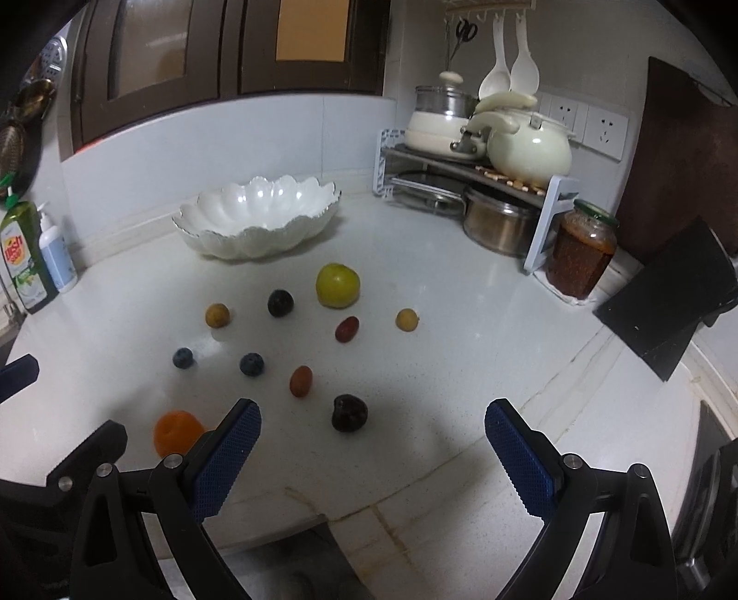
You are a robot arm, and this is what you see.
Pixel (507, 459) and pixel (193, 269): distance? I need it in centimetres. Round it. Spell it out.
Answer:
forty-five centimetres
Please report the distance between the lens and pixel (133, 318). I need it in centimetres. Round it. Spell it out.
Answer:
twenty-eight centimetres
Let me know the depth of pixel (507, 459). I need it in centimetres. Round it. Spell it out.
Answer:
eight centimetres
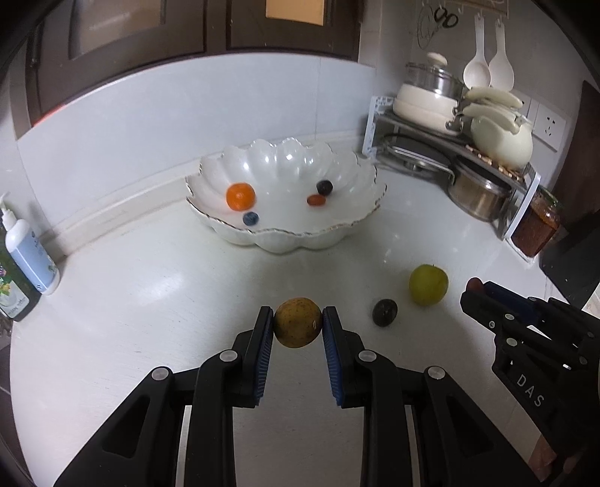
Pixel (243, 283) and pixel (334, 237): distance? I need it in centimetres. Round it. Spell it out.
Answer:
twelve centimetres
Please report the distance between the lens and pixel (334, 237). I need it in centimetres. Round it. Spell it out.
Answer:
twenty-five centimetres
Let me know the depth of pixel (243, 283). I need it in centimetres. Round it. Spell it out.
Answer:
twenty-six centimetres
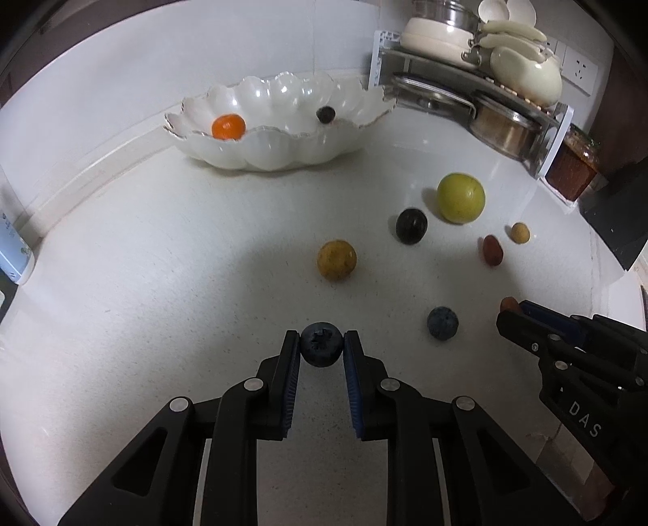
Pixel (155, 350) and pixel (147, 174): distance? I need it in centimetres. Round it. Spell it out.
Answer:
twenty-six centimetres
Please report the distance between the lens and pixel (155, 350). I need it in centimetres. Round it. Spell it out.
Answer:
fourteen centimetres
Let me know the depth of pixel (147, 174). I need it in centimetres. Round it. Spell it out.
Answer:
twenty-six centimetres
